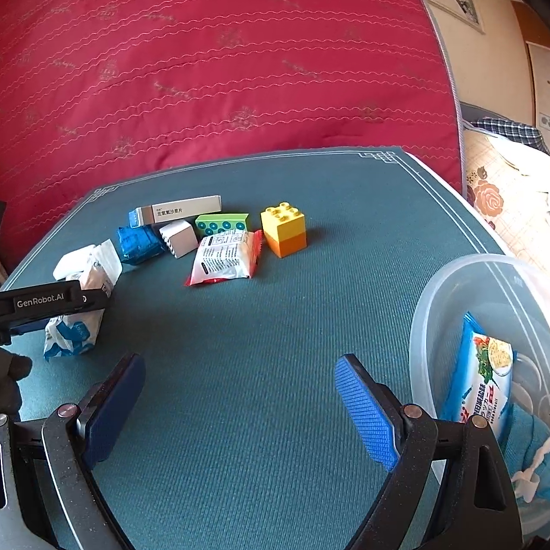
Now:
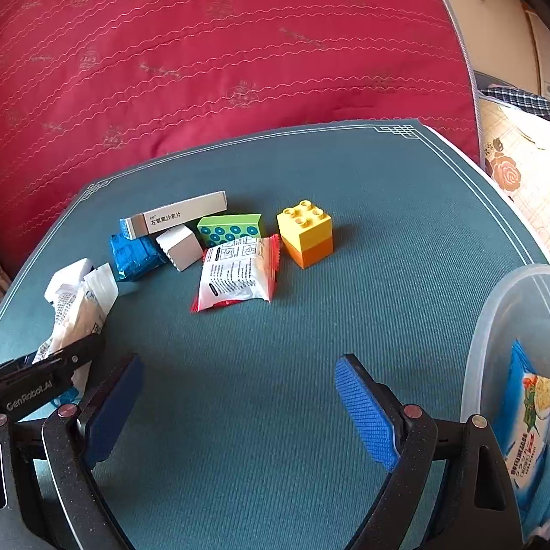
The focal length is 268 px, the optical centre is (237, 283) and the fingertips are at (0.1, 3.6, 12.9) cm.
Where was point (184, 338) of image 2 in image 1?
[177, 307]
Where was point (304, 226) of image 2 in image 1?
[281, 220]
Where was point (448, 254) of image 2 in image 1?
[409, 251]
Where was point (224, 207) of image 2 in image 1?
[219, 209]
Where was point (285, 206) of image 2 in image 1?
[268, 206]
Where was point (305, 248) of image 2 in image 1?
[281, 238]
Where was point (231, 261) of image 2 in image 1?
[221, 245]
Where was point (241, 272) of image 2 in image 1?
[229, 253]
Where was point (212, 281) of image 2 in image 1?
[204, 260]
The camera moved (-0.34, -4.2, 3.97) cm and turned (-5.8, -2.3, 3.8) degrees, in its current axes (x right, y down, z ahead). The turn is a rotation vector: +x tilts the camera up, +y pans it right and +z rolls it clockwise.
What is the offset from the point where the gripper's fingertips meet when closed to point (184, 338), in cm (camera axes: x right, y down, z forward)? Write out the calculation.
In image 1: (177, 307)
Lens distortion: small
Without the rotation = (177, 307) rotated by (5.8, 2.3, -3.8) degrees = (189, 283)
Parallax in y = 283 − 338 = -55 px
Pixels from centre = 283 − 283 = 0 px
Depth = (focal length × move down − pixels from centre × move ahead) ÷ parallax = (268 × (-4.2) − 0 × 3.97) ÷ (-55) = (-1125.6 − 0) ÷ (-55) = -1125.6 ÷ (-55) = 20.5 cm
Right of the camera = (x − centre x) × depth ÷ focal length = (184 − 237) × 20.5 ÷ 268 = -4.1 cm
Down from the camera = (y − centre y) × depth ÷ focal length = (338 − 283) × 20.5 ÷ 268 = 4.2 cm
Offset = (right, down, depth) − fingertips = (-4.1, 4.2, 20.5) − (0.1, 3.6, 12.9) = (-4.2, 0.6, 7.6) cm
Is that point where the fingertips would close? no
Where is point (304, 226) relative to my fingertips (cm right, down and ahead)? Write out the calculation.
In image 1: (281, 220)
Lens distortion: small
Without the rotation = (281, 220) rotated by (5.8, 2.3, -3.8) degrees = (288, 187)
Parallax in y = 187 − 226 = -39 px
Pixels from centre = 187 − 283 = -96 px
Depth = (focal length × move down − pixels from centre × move ahead) ÷ parallax = (268 × (-4.2) − (-96) × 3.97) ÷ (-39) = (-1125.6 − (-381.12)) ÷ (-39) = -744.48 ÷ (-39) = 19.1 cm
Right of the camera ≈ 5.0 cm
Down from the camera ≈ -4.2 cm
Offset = (right, down, depth) − fingertips = (5.0, -4.2, 19.1) − (0.1, 3.6, 12.9) = (4.9, -7.8, 6.2) cm
Is that point where the fingertips would close? no
